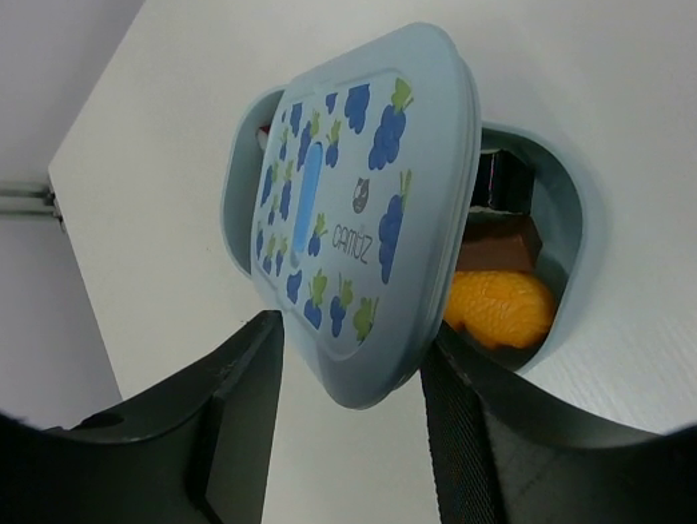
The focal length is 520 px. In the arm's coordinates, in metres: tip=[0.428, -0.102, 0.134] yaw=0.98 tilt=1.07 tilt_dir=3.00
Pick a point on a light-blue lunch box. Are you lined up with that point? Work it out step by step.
Light-blue lunch box: at (574, 221)
Spot straight below the gripper: (346, 323)
Offset right in the image ≈ 0.034 m
Offset up in the image ≈ 0.036 m
Image right, in the arm's axes = (cos(yaw), sin(yaw)) = (cos(0.98), sin(0.98)) = (0.557, 0.830)
Image up, in the arm's axes = (-sin(yaw), cos(yaw)) = (-0.830, 0.557)
Move = offset right × image right + offset up × image up = 0.034 × (0.557, 0.830) + 0.036 × (-0.830, 0.557) = (-0.011, 0.048) m
Goal = tip + move = (0.428, -0.102) + (-0.011, 0.048) = (0.417, -0.054) m
Distance to move = √((-0.011)² + 0.048²) = 0.049 m
Lined up (within 0.02 m)? 0.049 ≥ 0.02, so no
